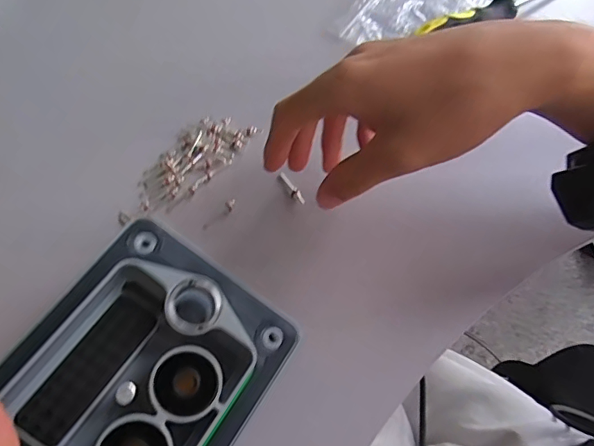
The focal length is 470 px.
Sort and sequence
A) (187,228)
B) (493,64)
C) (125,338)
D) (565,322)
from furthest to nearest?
(565,322), (187,228), (125,338), (493,64)

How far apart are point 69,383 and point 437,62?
23.5 cm

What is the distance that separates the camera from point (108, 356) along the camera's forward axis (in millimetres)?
248

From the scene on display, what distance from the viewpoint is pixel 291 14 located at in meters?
0.603

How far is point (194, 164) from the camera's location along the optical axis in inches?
13.24

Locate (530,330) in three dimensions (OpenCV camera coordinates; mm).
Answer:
(519, 238, 1041)

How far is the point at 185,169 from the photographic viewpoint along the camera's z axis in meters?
0.334

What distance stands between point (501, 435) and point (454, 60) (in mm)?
311

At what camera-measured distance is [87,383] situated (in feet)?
0.786

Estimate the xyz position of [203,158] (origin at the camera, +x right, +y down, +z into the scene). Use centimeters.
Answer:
(-6.7, -4.7, 33.9)

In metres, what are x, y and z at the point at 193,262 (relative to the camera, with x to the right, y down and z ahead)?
(-0.056, 0.022, 0.254)

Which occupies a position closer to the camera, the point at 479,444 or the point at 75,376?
the point at 75,376

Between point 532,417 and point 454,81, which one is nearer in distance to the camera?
point 454,81

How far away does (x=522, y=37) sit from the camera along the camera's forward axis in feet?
0.658

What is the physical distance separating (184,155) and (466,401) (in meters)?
0.314

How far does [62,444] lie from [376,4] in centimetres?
38.5

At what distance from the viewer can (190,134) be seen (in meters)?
0.344

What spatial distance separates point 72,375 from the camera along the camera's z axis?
0.781 ft

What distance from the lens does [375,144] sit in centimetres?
22.7

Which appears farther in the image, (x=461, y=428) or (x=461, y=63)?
(x=461, y=428)

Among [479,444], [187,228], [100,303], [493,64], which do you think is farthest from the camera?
[479,444]

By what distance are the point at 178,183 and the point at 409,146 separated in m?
0.175

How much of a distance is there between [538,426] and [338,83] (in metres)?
0.352
